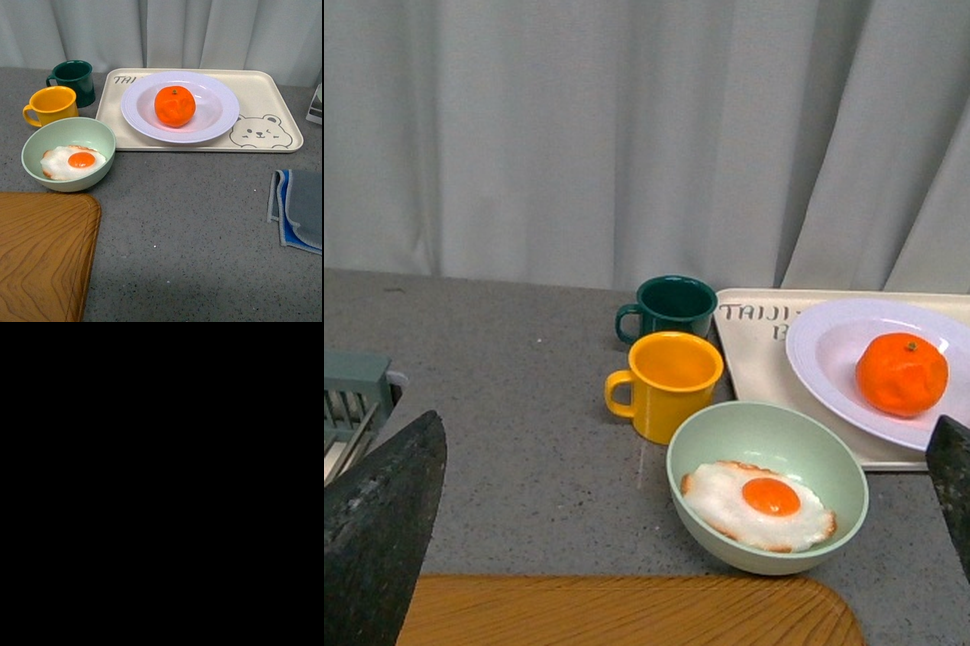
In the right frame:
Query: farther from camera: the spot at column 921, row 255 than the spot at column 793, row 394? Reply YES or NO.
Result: YES
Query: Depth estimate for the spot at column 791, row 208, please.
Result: 64.5 centimetres
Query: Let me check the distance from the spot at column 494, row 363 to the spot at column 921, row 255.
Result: 48.4 centimetres
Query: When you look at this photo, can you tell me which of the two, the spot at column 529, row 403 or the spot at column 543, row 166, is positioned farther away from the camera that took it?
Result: the spot at column 543, row 166
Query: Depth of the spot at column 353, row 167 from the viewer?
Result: 61.3 centimetres
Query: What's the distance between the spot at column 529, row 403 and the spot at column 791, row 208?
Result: 35.5 centimetres
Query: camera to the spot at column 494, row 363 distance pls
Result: 56.2 centimetres
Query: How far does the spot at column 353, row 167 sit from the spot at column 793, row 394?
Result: 51.8 centimetres
